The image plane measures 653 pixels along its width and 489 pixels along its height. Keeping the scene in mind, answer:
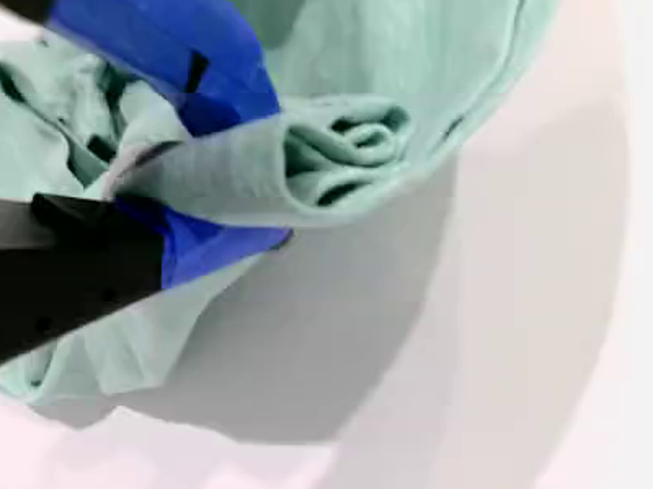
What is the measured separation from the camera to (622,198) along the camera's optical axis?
0.147 metres

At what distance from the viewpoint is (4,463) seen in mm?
215

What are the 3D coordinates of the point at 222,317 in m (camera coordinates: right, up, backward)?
(-0.031, -0.022, -0.191)

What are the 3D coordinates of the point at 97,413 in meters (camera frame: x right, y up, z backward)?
(-0.073, -0.054, -0.202)

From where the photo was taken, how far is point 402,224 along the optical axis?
172 mm

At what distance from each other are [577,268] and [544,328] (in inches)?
0.62

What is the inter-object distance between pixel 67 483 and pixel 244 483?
0.068 metres

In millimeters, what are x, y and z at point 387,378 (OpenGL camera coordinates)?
(15, -34, -160)

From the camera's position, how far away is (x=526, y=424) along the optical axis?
0.465 ft

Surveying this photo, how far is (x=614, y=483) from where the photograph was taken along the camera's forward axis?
0.130 m

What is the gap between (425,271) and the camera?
165 mm

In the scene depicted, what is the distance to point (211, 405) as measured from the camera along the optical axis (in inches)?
7.20

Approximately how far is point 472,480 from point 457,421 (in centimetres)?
1.3

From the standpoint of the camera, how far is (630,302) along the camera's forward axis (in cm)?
14.0

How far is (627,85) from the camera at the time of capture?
0.509 feet

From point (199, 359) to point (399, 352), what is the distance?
0.063 m

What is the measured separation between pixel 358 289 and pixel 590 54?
8.3 centimetres
